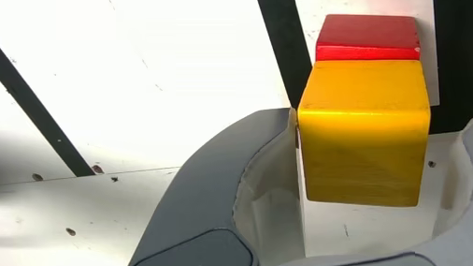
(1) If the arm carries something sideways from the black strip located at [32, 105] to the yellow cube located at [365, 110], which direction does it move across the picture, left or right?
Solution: right
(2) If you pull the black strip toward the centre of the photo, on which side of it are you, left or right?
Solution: right
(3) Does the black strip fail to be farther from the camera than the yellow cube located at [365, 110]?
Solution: no
